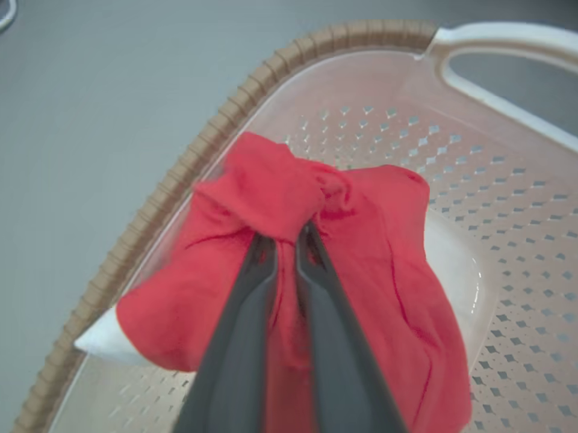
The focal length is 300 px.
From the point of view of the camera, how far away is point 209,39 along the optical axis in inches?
12.51

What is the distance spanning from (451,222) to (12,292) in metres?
0.426

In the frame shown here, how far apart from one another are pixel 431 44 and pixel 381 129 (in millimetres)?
65

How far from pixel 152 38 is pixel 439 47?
32.7 cm

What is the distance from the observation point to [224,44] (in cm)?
31.5

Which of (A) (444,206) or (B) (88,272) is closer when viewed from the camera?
(A) (444,206)

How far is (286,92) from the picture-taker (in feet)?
0.471

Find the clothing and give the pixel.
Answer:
[366, 240]

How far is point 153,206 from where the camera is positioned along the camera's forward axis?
13.0 centimetres

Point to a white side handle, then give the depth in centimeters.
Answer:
(560, 54), 9.7 centimeters

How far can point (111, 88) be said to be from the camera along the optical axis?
321 millimetres

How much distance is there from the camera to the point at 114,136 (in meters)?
0.313

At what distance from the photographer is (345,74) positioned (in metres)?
0.144

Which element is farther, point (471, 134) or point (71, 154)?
point (71, 154)

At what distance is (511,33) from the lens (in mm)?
102

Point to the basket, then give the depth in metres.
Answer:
(541, 228), 0.170 metres

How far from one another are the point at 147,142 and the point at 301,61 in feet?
0.764

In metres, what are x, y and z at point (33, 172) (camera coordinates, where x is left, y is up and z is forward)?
(0.278, 0.048, 0.317)

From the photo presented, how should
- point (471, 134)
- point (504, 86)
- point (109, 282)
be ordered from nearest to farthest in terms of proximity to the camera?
point (109, 282), point (471, 134), point (504, 86)

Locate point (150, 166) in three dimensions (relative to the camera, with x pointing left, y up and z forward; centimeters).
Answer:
(14.2, 5.1, 30.4)
